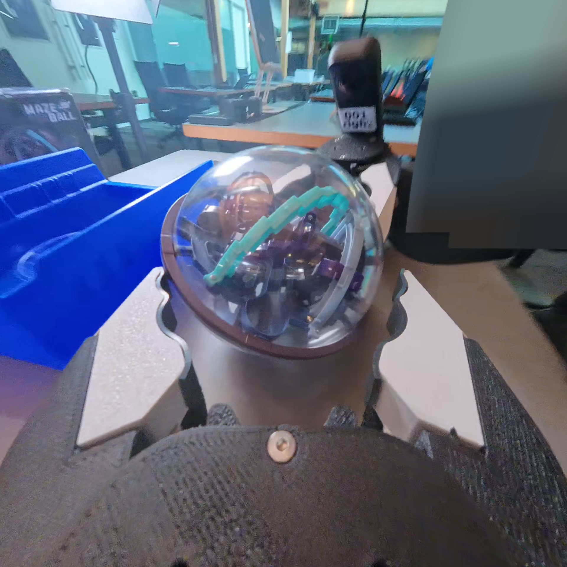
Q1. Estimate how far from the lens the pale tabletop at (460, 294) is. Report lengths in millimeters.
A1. About 281 mm

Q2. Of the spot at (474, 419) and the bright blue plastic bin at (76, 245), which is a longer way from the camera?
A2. The bright blue plastic bin at (76, 245)

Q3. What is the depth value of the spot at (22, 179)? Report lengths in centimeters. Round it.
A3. About 29 cm

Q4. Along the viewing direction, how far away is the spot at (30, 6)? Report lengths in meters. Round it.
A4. About 3.18 m

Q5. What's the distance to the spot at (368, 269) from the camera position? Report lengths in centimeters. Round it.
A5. About 14 cm

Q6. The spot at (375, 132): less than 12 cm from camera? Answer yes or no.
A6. No

